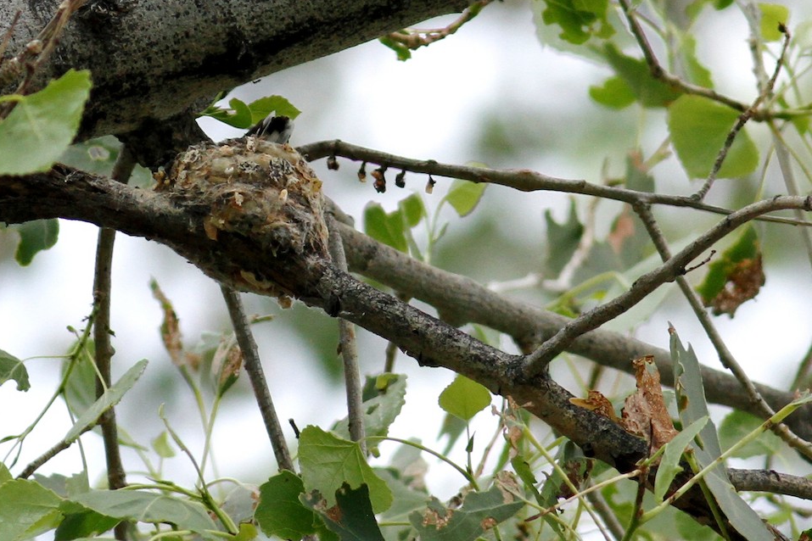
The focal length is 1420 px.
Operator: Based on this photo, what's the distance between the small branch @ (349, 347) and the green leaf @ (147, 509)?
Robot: 145 millimeters.
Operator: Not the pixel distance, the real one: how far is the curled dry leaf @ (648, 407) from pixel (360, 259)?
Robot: 295 millimeters.
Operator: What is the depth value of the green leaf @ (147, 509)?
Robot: 607 millimeters.
